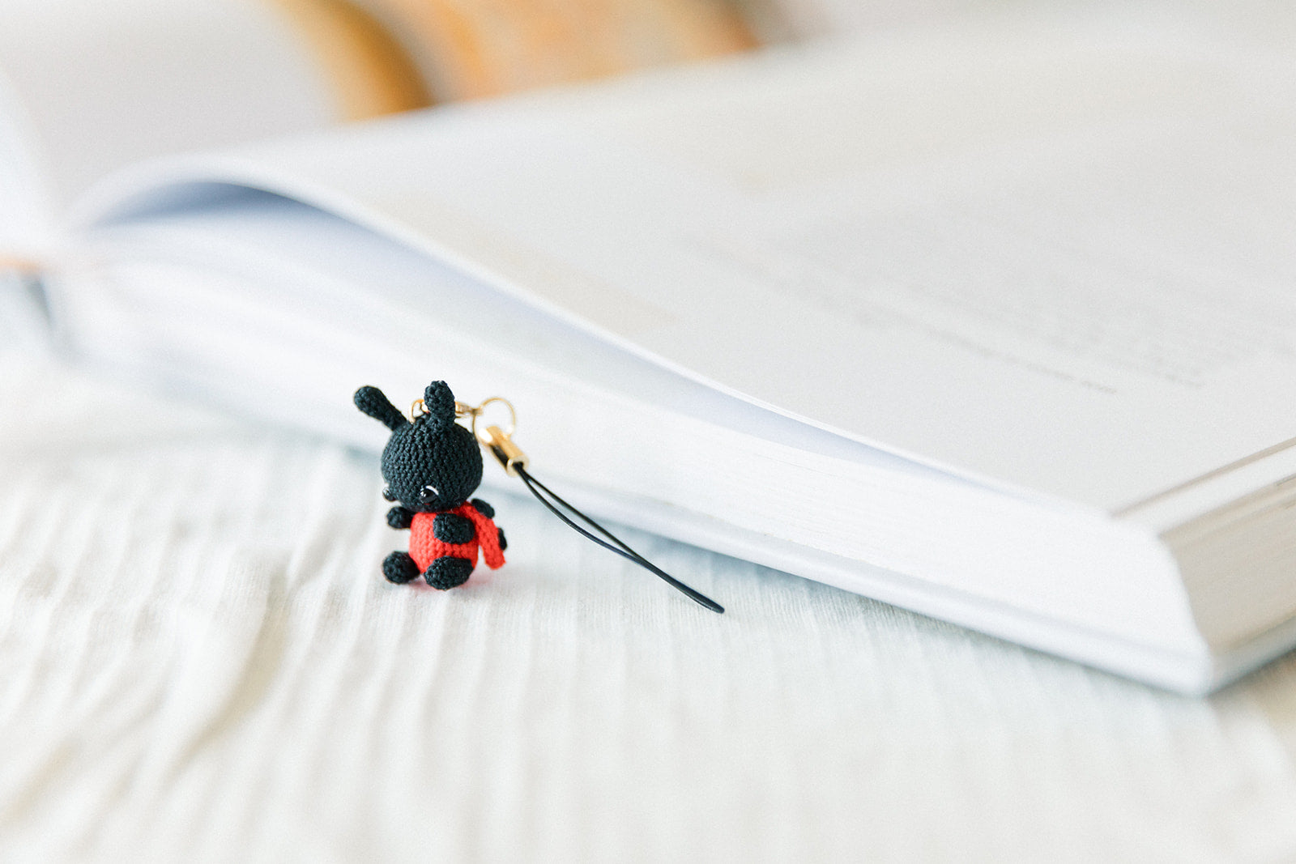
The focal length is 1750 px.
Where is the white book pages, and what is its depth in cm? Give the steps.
Position in the image: (596, 420)
Endpoints: (91, 248), (1203, 645)
Span in pixels = sqrt((1203 - 91)^2 + (645 - 248)^2) = 1181 px
True span ≈ 19.9 cm
Distance = focal length * true span / span in pixels = 1750 * 19.9 / 1181 = 29.5 cm
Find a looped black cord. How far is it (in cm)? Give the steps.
Position in the image: (613, 538)
Endpoints: (515, 468), (722, 613)
Span in pixels = sqrt((722 - 515)^2 + (613 - 468)^2) = 253 px
True span ≈ 4.1 cm
Distance = focal length * true span / span in pixels = 1750 * 4.1 / 253 = 28.4 cm
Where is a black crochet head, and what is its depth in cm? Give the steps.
Position in the image: (425, 451)
Endpoints: (376, 388), (458, 505)
Span in pixels = sqrt((458 - 376)^2 + (505 - 388)^2) = 143 px
True span ≈ 2.3 cm
Distance = focal length * true span / span in pixels = 1750 * 2.3 / 143 = 28.1 cm
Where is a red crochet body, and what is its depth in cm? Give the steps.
Position in the image: (468, 550)
Endpoints: (410, 538), (498, 542)
Span in pixels = sqrt((498 - 410)^2 + (542 - 538)^2) = 88 px
True span ≈ 1.4 cm
Distance = focal length * true span / span in pixels = 1750 * 1.4 / 88 = 27.8 cm
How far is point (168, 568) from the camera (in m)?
0.287
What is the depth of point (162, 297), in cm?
36.2
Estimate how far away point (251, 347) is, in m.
0.347
